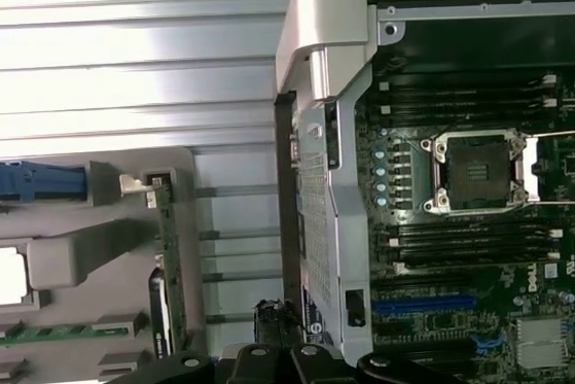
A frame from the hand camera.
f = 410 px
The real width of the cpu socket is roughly 0.088 m.
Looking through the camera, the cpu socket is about 0.363 m away.
